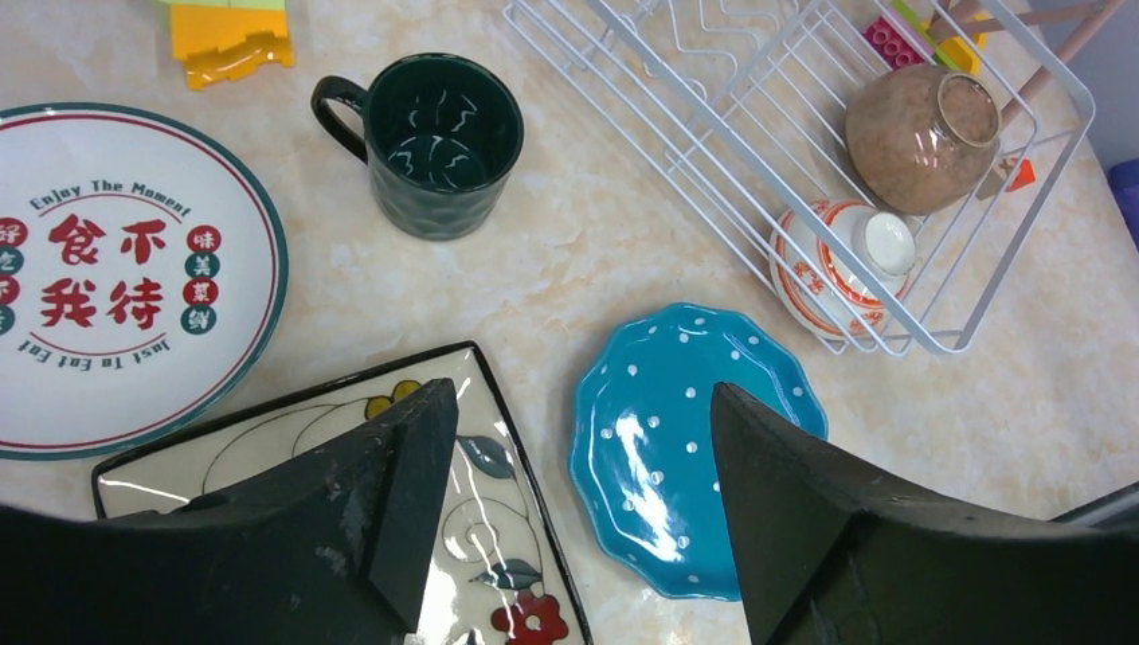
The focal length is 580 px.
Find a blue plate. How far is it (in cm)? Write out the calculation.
Position in the image: (642, 460)
Edges: (621, 560), (750, 321)
Size in pixels = √((750 − 621)² + (560 − 321)²) = 272 px
True size ≈ 19.0 cm
Depth = focal length × true size / size in pixels = 580 × 19.0 / 272 = 40.5 cm
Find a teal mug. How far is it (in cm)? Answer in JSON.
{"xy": [437, 148], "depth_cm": 40.0}
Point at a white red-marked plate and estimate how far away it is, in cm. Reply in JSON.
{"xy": [144, 261], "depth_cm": 33.4}
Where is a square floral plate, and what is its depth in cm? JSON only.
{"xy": [500, 597], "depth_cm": 34.1}
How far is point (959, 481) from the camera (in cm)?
47.9
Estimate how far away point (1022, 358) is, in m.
0.54
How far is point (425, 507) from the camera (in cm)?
12.3
